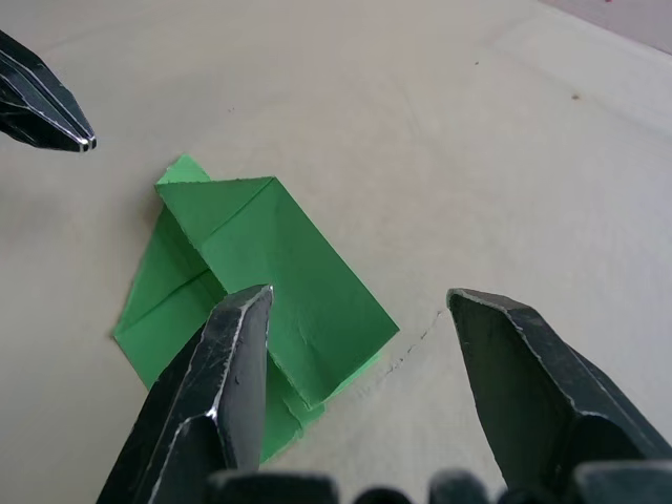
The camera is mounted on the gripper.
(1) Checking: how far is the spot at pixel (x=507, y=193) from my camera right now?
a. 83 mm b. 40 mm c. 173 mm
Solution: c
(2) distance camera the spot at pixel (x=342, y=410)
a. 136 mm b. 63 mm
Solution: a
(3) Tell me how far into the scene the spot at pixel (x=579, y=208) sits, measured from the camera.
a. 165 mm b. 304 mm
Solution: a
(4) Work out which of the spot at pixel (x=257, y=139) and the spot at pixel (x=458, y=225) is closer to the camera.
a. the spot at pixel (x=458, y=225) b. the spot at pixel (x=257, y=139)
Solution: a
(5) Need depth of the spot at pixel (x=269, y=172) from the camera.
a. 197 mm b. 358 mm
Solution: a
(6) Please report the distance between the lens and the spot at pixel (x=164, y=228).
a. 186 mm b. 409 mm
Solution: a
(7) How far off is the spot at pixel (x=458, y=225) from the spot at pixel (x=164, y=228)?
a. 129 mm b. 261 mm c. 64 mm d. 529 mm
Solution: a
